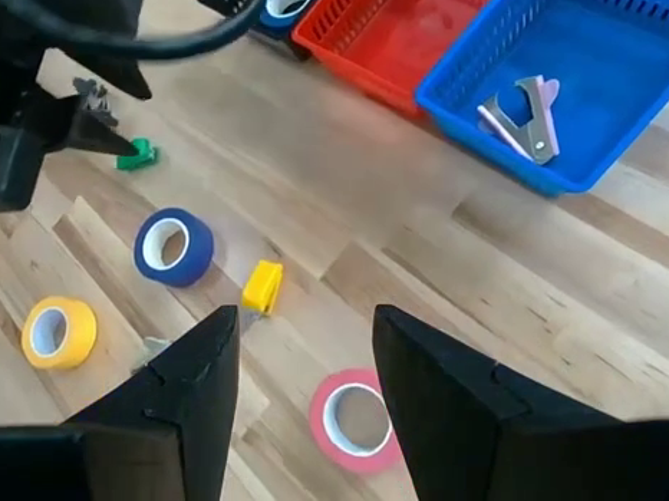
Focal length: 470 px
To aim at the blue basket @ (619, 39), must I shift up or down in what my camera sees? up
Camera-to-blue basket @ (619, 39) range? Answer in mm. ~305 mm
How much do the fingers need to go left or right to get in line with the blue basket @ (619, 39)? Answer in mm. right by 221 mm
